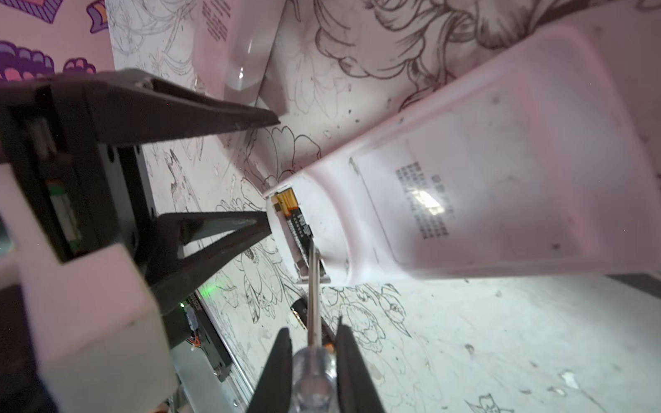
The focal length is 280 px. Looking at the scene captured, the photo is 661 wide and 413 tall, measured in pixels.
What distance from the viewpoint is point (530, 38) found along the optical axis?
0.074m

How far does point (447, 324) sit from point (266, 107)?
13.7 cm

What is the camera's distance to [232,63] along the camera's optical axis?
5.45 inches

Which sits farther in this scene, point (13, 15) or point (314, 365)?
point (13, 15)

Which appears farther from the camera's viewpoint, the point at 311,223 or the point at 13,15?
the point at 13,15

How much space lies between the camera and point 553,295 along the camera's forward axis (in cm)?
9.4

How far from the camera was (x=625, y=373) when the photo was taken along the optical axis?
89 mm

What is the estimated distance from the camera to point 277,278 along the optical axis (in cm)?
21.5

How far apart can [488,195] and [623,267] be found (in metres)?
0.037

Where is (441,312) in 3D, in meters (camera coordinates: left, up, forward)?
(-0.046, -0.041, 0.124)

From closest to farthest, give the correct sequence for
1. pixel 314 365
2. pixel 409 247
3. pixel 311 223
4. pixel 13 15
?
1. pixel 314 365
2. pixel 409 247
3. pixel 311 223
4. pixel 13 15

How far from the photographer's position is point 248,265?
0.245 metres

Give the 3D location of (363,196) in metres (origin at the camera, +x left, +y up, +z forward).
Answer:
(-0.013, 0.004, 0.110)

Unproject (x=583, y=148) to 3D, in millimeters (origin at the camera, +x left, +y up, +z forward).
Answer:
(-66, 14, 77)

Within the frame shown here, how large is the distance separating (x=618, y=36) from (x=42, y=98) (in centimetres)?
16.7

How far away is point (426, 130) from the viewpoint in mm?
86

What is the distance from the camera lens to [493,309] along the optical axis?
0.109 metres

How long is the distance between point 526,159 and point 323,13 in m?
0.092

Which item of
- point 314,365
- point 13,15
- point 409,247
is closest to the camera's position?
point 314,365

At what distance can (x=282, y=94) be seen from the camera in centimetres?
14.6

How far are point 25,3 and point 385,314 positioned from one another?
1.673 ft

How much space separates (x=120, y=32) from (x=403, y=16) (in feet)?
1.179
